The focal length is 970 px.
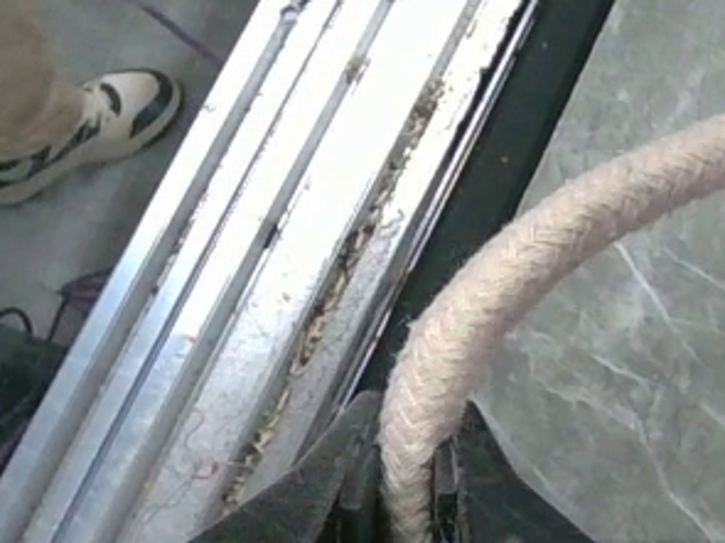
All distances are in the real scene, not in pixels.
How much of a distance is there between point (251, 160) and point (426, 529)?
24.5cm

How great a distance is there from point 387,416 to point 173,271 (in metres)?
0.231

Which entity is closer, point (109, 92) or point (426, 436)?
point (426, 436)

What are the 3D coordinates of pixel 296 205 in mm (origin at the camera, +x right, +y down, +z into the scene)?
(-23, -23, 344)

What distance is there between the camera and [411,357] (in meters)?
0.123

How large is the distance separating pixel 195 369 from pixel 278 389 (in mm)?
30

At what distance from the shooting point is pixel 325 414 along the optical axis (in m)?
0.329

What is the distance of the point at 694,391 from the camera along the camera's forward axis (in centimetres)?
30.2

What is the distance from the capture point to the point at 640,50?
334mm

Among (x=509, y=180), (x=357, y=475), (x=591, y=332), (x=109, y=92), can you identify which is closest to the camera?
(x=357, y=475)

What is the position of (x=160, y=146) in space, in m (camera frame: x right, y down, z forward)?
(-0.247, -0.154, 1.230)

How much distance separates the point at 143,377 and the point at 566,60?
0.185m

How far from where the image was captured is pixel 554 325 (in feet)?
1.036

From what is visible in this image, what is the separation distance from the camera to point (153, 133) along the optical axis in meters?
1.223

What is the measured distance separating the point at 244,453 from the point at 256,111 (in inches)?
4.75

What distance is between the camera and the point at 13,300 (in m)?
1.205

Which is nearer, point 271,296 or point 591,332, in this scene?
point 591,332

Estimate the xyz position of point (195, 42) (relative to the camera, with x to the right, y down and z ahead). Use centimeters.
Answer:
(-20.8, -28.7, 125.0)

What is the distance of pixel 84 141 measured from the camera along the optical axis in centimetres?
119.3

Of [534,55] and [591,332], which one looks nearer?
[591,332]

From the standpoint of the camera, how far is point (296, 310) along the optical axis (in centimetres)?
33.4

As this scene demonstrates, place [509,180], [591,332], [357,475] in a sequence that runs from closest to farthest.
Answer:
[357,475] < [591,332] < [509,180]

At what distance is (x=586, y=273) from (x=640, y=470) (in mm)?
67
